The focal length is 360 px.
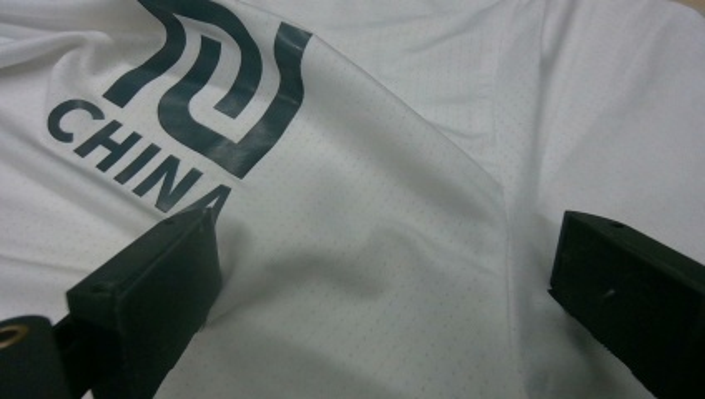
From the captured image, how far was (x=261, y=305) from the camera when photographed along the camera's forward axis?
0.311 feet

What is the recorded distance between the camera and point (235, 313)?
0.310ft

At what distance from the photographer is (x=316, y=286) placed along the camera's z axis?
96 mm

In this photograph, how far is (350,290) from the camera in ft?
0.313

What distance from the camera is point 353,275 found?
0.316 ft

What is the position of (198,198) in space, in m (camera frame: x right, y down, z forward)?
(-0.049, 0.000, 0.116)

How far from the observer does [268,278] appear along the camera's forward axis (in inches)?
3.81

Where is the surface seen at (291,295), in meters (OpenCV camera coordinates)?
(-0.016, 0.025, 0.095)

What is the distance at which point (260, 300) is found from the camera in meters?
0.095

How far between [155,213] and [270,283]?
0.047 metres

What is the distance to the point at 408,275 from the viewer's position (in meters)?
0.096

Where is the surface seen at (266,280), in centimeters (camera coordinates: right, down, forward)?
(-2.3, 2.2, 9.7)

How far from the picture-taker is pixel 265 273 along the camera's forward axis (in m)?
0.097
